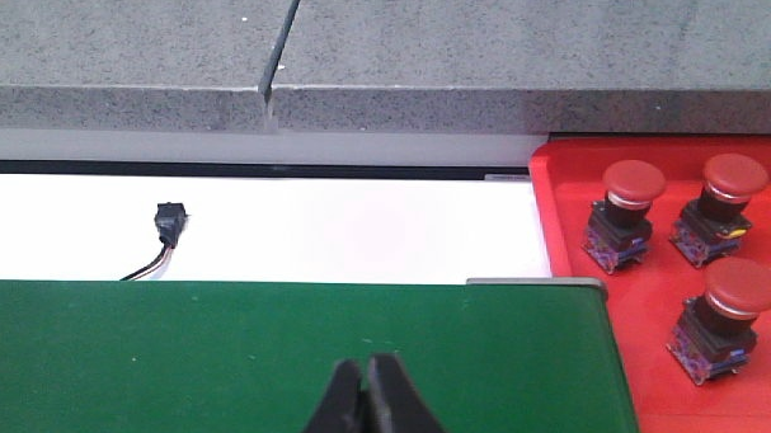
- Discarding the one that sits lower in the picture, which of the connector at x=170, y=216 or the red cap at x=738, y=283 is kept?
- the connector
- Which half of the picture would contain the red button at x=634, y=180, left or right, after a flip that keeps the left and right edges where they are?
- right
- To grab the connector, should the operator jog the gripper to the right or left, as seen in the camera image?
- left
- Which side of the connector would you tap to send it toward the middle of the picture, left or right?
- left
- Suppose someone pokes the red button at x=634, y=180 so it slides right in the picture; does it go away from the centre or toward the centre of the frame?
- away from the centre
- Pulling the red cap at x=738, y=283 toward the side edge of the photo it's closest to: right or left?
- right
